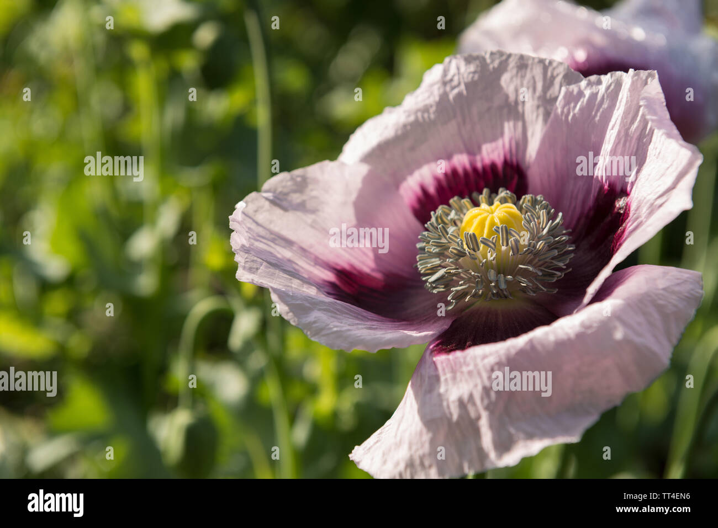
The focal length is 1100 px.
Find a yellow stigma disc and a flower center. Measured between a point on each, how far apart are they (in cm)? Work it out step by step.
Yellow stigma disc: pixel (491, 220), depth ~ 25.8 cm
Flower center: pixel (492, 246), depth ~ 25.6 cm
Gap in the image plane ~ 0.6 cm
Depth gap = 25.8 - 25.6 = 0.2 cm
Straight-line distance = sqrt(gap in the image plane**2 + depth gap**2) = sqrt(0.6**2 + 0.2**2) = 0.6 cm
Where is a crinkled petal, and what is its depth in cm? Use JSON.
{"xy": [534, 420], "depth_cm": 20.5}
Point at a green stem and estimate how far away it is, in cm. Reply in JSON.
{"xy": [262, 176], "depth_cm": 30.7}
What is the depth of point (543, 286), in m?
0.264
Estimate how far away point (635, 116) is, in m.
0.228
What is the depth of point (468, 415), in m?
0.209
